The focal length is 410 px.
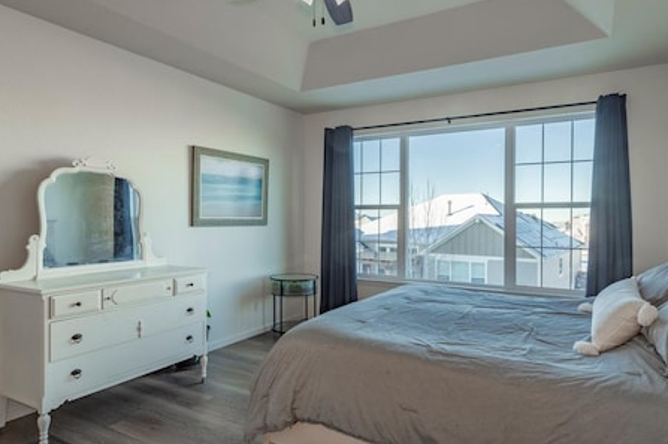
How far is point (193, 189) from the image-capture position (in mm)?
3773

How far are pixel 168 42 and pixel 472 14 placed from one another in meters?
2.29

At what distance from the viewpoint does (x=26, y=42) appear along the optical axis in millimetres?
2696

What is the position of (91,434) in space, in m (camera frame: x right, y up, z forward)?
(-1.41, -1.24, 2.45)

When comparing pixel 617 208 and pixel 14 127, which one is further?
pixel 617 208

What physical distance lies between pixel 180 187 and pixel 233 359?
1599 mm

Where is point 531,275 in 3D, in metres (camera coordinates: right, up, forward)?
(1.86, -0.51, 3.84)

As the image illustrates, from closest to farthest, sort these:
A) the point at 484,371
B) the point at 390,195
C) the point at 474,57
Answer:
the point at 484,371
the point at 474,57
the point at 390,195

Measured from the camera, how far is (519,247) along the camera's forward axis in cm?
392

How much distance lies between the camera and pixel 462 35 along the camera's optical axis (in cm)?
321

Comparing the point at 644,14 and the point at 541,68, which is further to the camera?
the point at 541,68

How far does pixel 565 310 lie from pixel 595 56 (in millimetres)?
1959

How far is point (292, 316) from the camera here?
4.92 m

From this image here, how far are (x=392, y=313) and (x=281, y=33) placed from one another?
8.64 ft

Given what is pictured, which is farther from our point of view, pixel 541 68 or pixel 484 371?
pixel 541 68

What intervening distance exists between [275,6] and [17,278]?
262 cm

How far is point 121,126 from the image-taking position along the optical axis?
3.23 meters

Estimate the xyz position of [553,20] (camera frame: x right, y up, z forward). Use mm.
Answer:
(1546, 1416, 2873)

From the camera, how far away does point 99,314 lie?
253cm

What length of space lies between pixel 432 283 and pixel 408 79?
6.61ft

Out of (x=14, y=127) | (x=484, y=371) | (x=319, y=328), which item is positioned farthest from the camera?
(x=14, y=127)

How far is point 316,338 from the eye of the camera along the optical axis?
2.04 meters

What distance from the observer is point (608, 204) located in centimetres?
335
